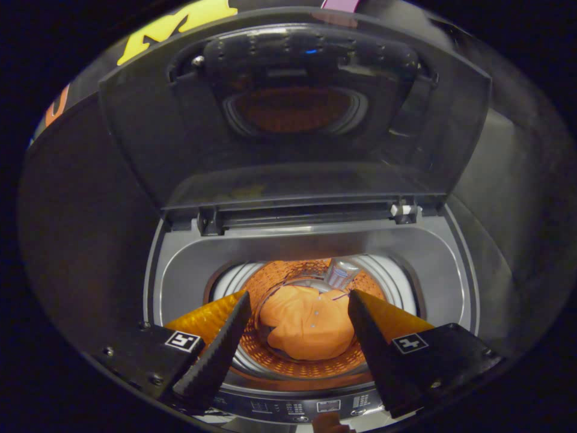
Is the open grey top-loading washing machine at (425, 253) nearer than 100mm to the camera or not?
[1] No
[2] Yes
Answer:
1
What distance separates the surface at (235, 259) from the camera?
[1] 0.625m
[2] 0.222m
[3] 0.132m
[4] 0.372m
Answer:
2
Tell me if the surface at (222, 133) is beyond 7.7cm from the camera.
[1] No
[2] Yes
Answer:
2
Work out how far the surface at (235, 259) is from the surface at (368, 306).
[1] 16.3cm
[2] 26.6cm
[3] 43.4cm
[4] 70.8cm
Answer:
1
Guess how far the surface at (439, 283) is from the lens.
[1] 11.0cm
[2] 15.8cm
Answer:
2
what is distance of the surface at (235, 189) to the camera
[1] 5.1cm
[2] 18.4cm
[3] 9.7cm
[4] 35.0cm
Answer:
2
